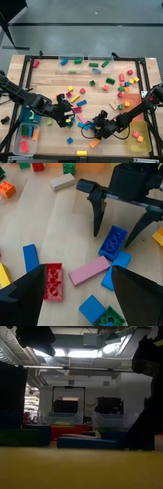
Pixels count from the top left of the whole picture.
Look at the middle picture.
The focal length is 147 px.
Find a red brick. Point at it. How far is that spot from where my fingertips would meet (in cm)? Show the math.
Where the fingertips would meet: pixel (75, 271), depth ≈ 11.0 cm
Red brick: pixel (53, 281), depth ≈ 25.5 cm
Forward = object depth - fingertip depth = 25.5 - 11.0 = 14.5 cm
Right of the fingertips ≈ -2.5 cm
Down from the fingertips ≈ 4.3 cm
Straight-line distance = √(forward² + right² + down²) = √(14.5² + (-2.5)² + 4.3²) = 15.3 cm
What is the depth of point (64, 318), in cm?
24.5
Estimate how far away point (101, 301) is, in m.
0.25
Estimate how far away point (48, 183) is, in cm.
39.1
